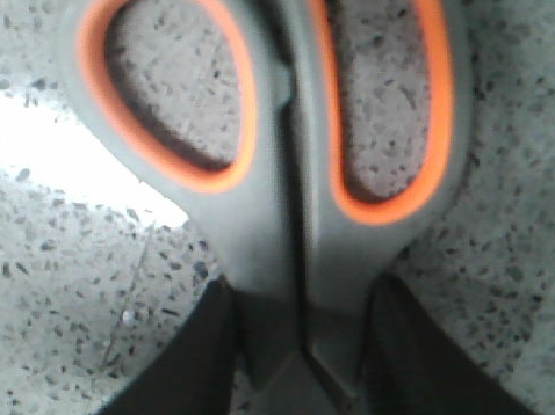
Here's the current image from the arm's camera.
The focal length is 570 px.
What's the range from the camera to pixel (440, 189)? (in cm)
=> I'd say 10 centimetres.
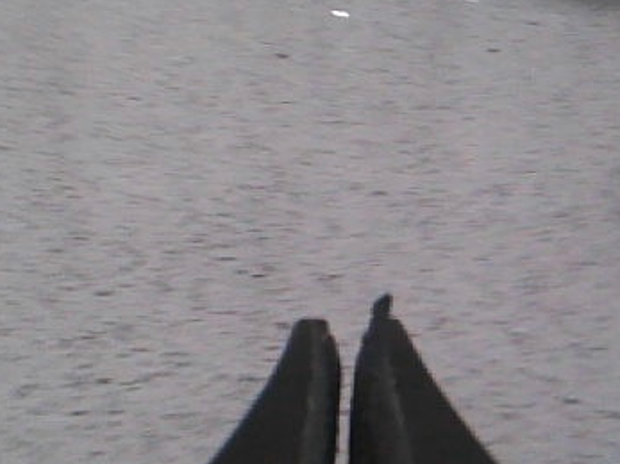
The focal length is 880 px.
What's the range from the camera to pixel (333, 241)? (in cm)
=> I'd say 28 centimetres.
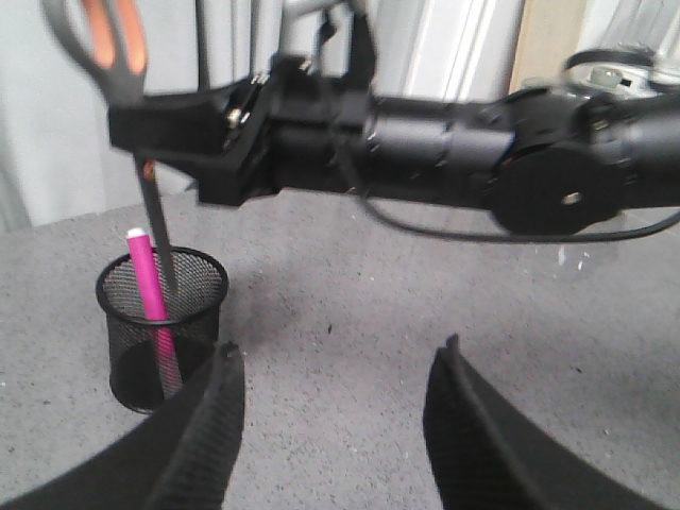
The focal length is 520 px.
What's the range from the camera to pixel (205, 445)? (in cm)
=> I'd say 8 centimetres.
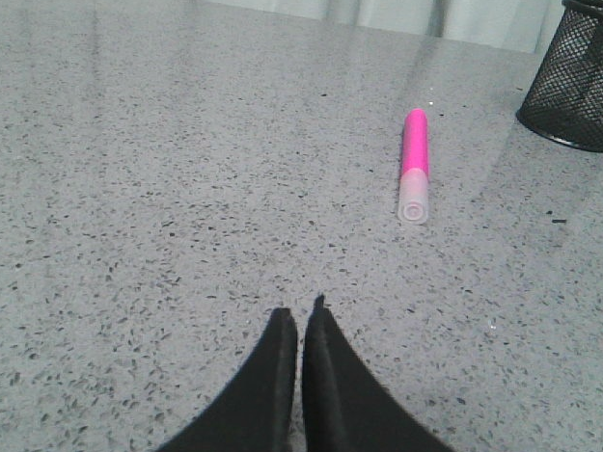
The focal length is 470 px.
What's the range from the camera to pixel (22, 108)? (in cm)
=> I'd say 28 centimetres.
